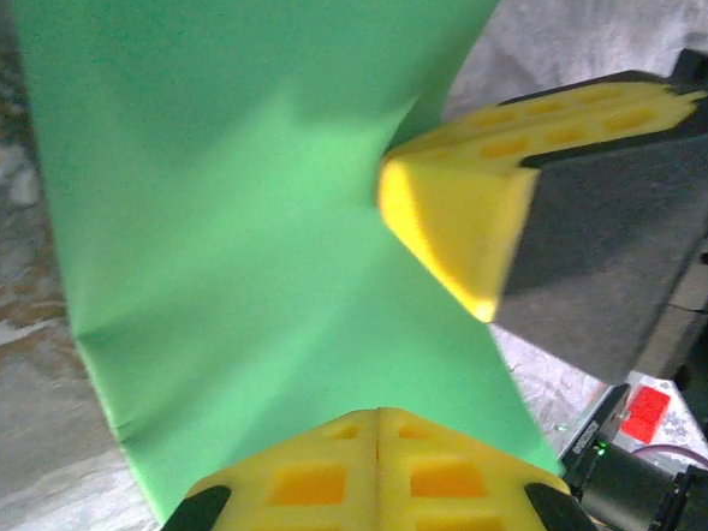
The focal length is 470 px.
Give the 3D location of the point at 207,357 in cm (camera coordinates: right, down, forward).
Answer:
(-2.9, 1.8, 9.6)

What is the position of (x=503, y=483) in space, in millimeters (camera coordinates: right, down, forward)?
(20, 29, 63)

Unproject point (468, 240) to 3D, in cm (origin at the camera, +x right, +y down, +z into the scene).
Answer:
(2.3, -0.5, 9.5)

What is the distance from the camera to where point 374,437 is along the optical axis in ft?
0.253

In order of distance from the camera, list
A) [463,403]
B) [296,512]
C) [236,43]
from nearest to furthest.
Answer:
[296,512] < [236,43] < [463,403]

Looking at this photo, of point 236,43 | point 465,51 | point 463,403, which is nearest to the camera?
point 236,43

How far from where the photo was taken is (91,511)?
0.289 feet

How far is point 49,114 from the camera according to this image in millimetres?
64

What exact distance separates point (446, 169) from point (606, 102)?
4.2 centimetres

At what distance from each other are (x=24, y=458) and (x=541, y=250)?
9.6 cm

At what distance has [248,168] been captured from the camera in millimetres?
89

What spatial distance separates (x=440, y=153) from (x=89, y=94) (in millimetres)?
67

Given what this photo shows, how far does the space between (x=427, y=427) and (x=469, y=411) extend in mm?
114

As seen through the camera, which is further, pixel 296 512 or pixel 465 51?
pixel 465 51

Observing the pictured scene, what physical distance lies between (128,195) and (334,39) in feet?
0.165

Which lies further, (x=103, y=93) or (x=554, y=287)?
(x=554, y=287)

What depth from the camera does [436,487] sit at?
73mm

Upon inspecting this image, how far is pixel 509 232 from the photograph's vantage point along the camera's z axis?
0.088 meters

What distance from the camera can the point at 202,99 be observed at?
0.079 m

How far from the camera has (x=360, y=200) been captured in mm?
113

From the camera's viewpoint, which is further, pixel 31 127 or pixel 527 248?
pixel 527 248

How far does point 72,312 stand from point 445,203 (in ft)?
0.230

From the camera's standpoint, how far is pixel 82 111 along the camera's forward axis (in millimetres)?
67
